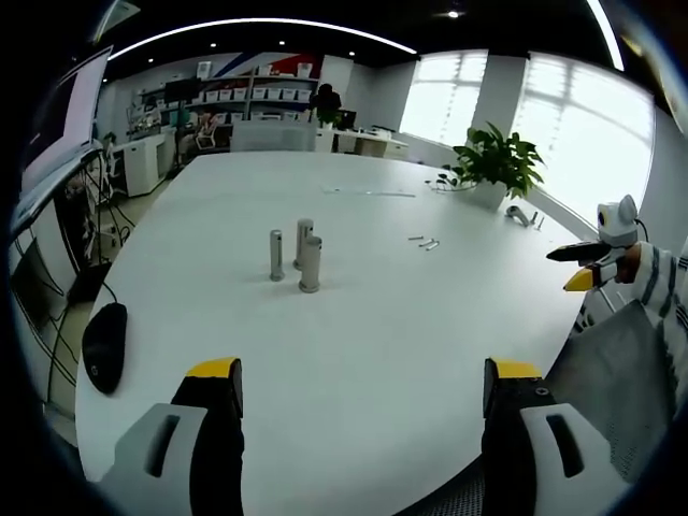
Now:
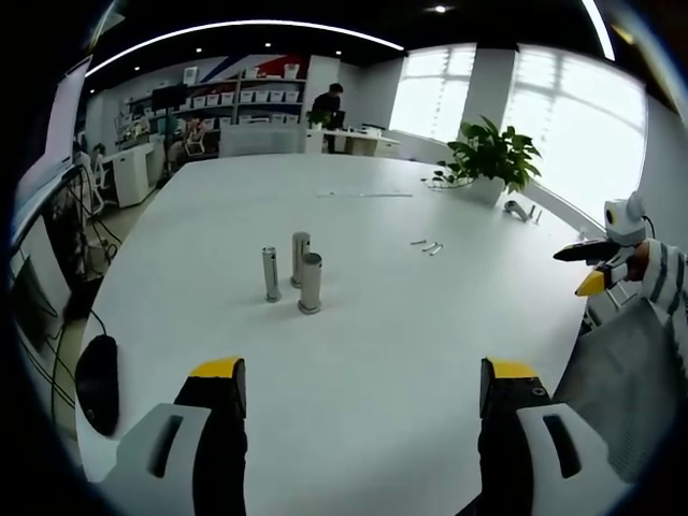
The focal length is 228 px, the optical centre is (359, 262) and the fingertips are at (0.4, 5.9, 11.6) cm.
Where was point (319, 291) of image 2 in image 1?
[319, 272]
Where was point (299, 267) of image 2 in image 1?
[302, 250]
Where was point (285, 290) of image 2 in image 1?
[288, 271]
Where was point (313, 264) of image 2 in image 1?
[314, 246]
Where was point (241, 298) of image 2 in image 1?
[245, 277]
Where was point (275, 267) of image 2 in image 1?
[280, 248]
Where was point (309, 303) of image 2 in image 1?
[308, 283]
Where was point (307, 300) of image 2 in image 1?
[308, 280]
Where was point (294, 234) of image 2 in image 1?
[298, 221]
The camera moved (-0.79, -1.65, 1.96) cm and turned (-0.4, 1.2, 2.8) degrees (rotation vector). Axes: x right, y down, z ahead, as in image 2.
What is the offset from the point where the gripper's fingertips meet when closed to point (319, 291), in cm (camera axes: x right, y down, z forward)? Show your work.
Same point in image 1: (319, 272)
Lens distortion: small
With the camera's turn undone = (319, 272) rotated by (0.4, -1.2, -2.8) degrees = (315, 273)
Shift in y = 273 - 291 = -18 px
Pixels from centre = 273 - 262 = 11 px
Depth = (focal length * move down - pixels from centre * move ahead) / shift = (228 * (-1.65) - 11 * 1.96) / (-18) = (-376.2 - 21.56) / (-18) = -397.76 / (-18) = 22.1 cm
Right of the camera = (x - centre x) * depth / focal length = (319 - 359) * 22.1 / 228 = -3.9 cm
Down from the camera = (y - centre y) * depth / focal length = (291 - 262) * 22.1 / 228 = 2.8 cm
From the fingertips = (right, down, depth) - fingertips = (-3.9, 2.8, 22.1) - (0.4, 5.9, 11.6) = (-4.3, -3.1, 10.5) cm
Is that point where the fingertips would close? no
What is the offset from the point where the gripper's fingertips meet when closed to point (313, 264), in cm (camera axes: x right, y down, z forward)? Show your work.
Same point in image 1: (314, 246)
Lens distortion: too large to triangulate
Depth ~ 20.1 cm
Right of the camera = (x - centre x) * depth / focal length = (313 - 359) * 20.1 / 228 = -4.1 cm
Down from the camera = (y - centre y) * depth / focal length = (264 - 262) * 20.1 / 228 = 0.2 cm
From the fingertips = (right, down, depth) - fingertips = (-4.1, 0.2, 20.1) - (0.4, 5.9, 11.6) = (-4.5, -5.7, 8.5) cm
Is that point where the fingertips would close? no
